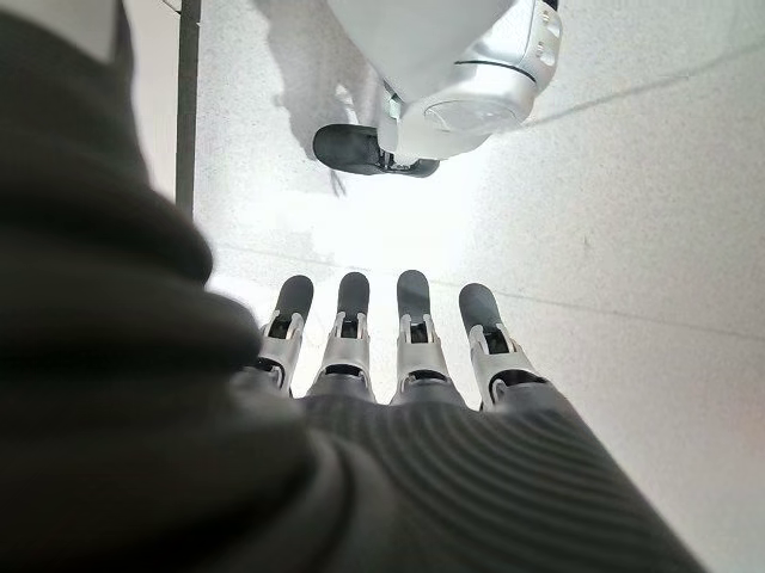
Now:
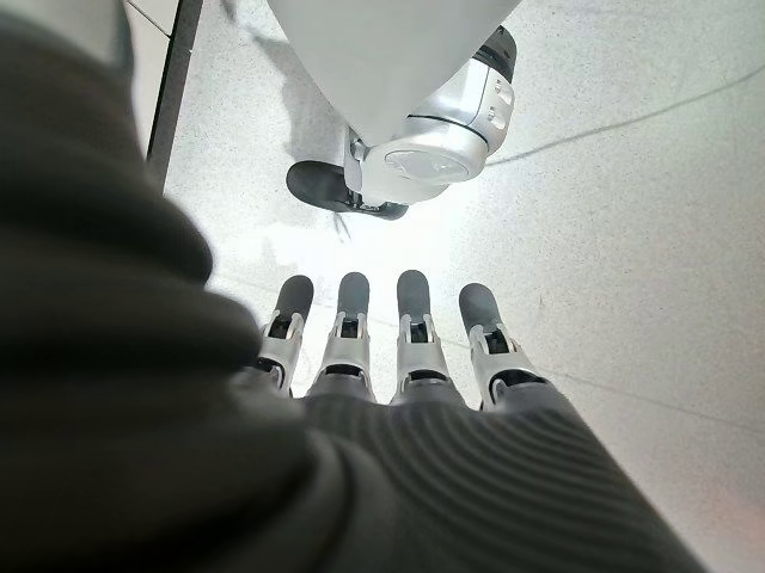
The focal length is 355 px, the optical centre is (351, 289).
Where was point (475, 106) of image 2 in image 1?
[522, 44]
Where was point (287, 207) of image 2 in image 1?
[317, 176]
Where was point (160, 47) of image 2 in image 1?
[173, 25]
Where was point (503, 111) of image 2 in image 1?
[552, 45]
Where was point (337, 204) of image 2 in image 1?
[367, 167]
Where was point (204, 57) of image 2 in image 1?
[214, 29]
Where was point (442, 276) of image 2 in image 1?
[479, 227]
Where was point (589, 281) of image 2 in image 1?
[636, 214]
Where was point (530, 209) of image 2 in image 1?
[569, 145]
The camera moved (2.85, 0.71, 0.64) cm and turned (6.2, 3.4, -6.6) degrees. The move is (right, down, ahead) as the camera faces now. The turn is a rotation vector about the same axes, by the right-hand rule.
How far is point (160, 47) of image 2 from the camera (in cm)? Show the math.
Match in image 1: (173, 25)
Lens distortion: small
Corrected for the turn = (173, 25) rotated by (-6.2, -3.4, 6.6) degrees = (189, 56)
Disparity in x = 189 - 160 = 29 px
Pixels from centre = 189 - 351 = -162 px
Depth = (focal length × move right - pixels from centre × move ahead) / disparity = (355 × 2.85 - (-162) × 0.64) / 29 = (1011.75 - (-103.68)) / 29 = 1115.43 / 29 = 38.5 cm
